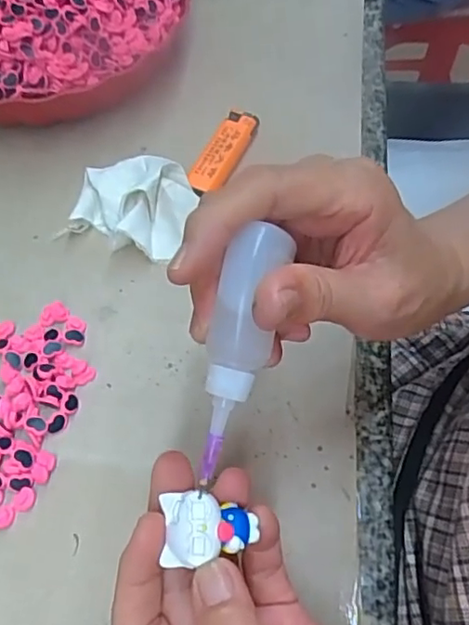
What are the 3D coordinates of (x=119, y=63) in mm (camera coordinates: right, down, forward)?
(-81, -175, 402)

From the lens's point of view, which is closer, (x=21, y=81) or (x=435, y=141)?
(x=21, y=81)

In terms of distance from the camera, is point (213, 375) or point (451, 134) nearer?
point (213, 375)

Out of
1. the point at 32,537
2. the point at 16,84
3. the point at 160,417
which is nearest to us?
the point at 32,537

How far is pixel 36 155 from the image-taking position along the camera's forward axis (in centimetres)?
40.6

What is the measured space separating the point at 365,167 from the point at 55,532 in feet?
0.728

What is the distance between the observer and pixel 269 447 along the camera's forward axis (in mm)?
304

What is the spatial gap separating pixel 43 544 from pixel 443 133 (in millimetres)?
657

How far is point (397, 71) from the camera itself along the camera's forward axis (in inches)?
57.35

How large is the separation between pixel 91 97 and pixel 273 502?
29.2 cm

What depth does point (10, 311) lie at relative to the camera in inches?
13.40

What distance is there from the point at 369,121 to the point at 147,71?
0.166m

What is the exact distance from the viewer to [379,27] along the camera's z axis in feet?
1.602

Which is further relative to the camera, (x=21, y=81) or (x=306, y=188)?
(x=21, y=81)

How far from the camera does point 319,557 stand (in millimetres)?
283

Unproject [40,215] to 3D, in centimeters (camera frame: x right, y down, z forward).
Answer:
(-12.9, -6.4, 37.8)

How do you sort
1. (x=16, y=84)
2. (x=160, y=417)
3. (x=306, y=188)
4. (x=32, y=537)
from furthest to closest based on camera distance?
(x=16, y=84)
(x=160, y=417)
(x=32, y=537)
(x=306, y=188)

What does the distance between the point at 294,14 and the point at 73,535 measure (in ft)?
1.433

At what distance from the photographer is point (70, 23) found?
0.385 meters

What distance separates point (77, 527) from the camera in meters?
0.285

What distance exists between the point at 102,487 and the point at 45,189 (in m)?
0.209

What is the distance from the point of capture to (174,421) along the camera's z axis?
310 millimetres

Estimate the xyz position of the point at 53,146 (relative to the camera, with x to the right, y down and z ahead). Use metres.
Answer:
(-0.131, -0.120, 0.410)
